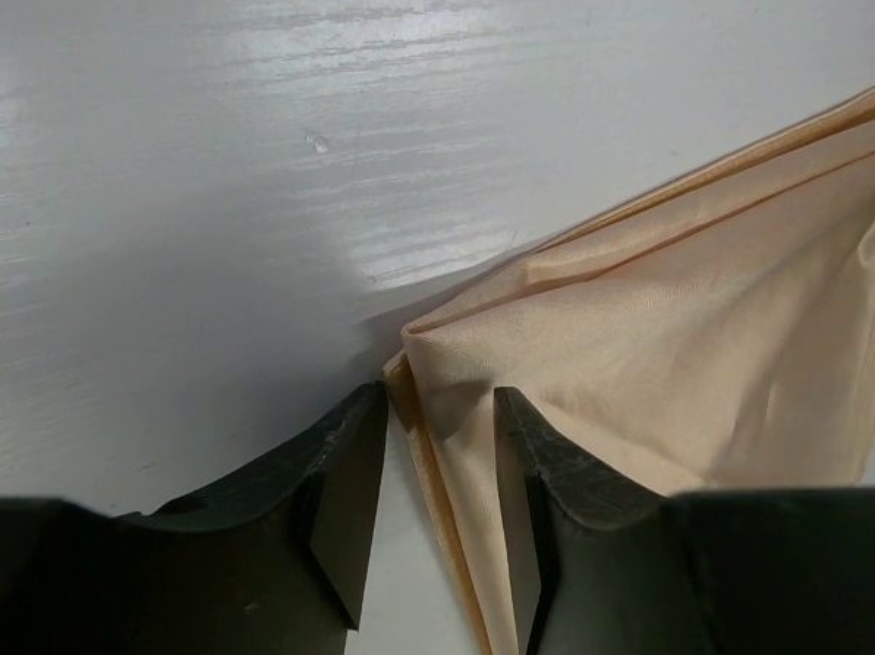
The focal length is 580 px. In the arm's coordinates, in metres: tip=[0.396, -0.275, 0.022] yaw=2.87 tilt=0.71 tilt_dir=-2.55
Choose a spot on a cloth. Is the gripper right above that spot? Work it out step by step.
Cloth: at (698, 334)
Spot straight below the gripper: (426, 384)
Error right in the picture ≈ 0.114 m
Error up in the picture ≈ -0.010 m, ignoring height (the point only appears above the landing spot because of the viewpoint)
Picture right, in the arm's axes = (cos(yaw), sin(yaw)) = (cos(2.87), sin(2.87)) = (-0.963, 0.268)
Picture up, in the arm's axes = (-sin(yaw), cos(yaw)) = (-0.268, -0.963)
Move = error right * picture right + error up * picture up = 0.114 * (-0.963, 0.268) + (-0.010) * (-0.268, -0.963) = (-0.107, 0.040) m
Goal = tip + move = (0.396, -0.275) + (-0.107, 0.040) = (0.289, -0.235) m
Length of the move = sqrt((-0.107)^2 + 0.040^2) = 0.114 m
Lined up (within 0.02 m)? 0.114 >= 0.02, so no
